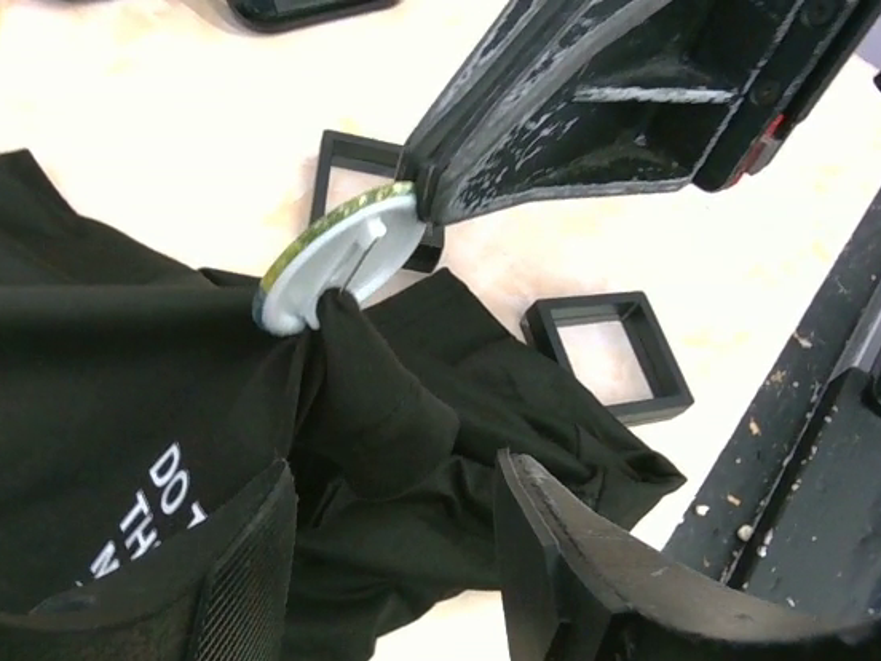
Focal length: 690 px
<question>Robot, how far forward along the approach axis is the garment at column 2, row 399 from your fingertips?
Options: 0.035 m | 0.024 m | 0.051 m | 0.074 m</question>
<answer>0.074 m</answer>
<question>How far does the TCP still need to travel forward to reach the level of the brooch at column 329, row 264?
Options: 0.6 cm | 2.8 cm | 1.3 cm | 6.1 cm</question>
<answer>2.8 cm</answer>
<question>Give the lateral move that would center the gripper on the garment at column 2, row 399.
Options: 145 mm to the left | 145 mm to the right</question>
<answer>145 mm to the left</answer>
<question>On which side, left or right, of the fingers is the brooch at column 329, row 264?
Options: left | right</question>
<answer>left</answer>
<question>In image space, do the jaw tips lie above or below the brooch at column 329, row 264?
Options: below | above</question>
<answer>below</answer>
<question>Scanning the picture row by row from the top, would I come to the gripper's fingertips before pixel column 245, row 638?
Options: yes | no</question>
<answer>yes</answer>
